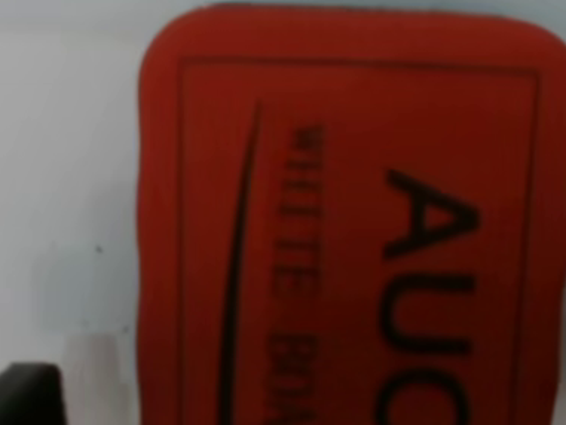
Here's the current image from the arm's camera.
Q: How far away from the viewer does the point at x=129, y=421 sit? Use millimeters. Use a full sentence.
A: Seen from the camera, the point at x=129, y=421 lies at a depth of 163 mm.
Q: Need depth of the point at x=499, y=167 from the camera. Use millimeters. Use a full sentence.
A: Relative to the camera, the point at x=499, y=167 sits at a depth of 120 mm.
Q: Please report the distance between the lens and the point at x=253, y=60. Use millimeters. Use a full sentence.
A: The z-distance from the camera to the point at x=253, y=60 is 119 mm.
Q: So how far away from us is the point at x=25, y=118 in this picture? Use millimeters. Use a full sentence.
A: Relative to the camera, the point at x=25, y=118 sits at a depth of 157 mm.
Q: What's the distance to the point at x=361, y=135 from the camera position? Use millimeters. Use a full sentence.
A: The depth of the point at x=361, y=135 is 120 mm.
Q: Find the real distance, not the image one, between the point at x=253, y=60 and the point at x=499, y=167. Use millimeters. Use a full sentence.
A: The Euclidean distance from the point at x=253, y=60 to the point at x=499, y=167 measures 36 mm.
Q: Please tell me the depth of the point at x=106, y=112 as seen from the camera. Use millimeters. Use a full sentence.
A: Looking through the camera, the point at x=106, y=112 is about 155 mm away.
